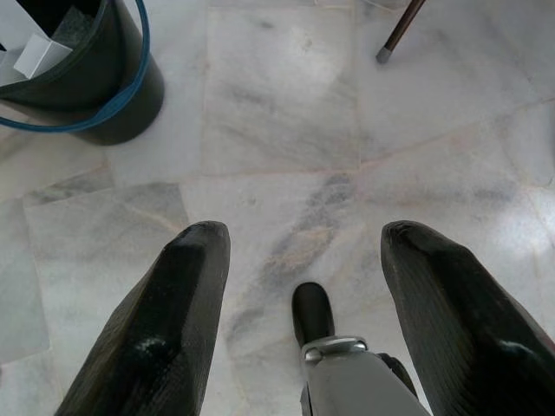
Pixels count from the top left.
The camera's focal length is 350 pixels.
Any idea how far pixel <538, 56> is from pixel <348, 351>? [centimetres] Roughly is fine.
78
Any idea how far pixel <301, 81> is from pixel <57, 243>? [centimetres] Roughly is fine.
60
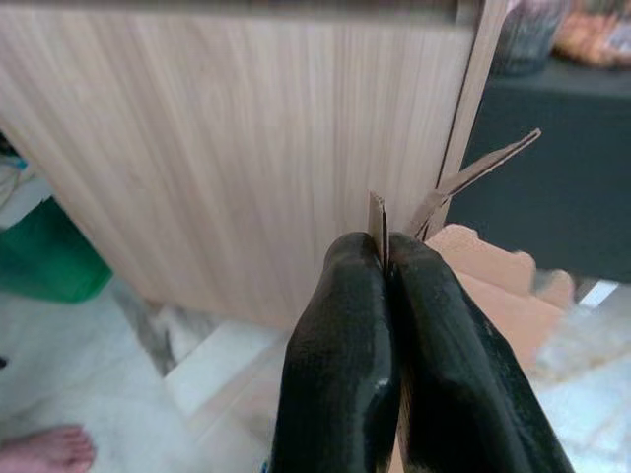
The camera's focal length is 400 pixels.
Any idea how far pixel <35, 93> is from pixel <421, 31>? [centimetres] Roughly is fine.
44
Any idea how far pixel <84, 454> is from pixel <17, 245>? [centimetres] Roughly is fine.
44
